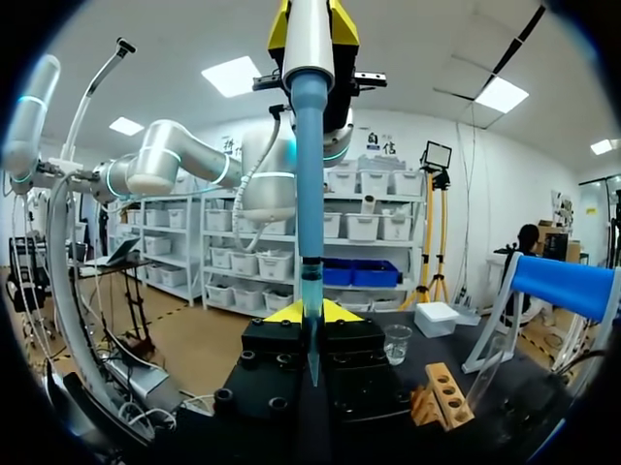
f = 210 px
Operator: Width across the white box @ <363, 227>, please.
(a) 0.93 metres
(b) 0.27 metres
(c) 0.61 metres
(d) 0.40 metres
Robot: b
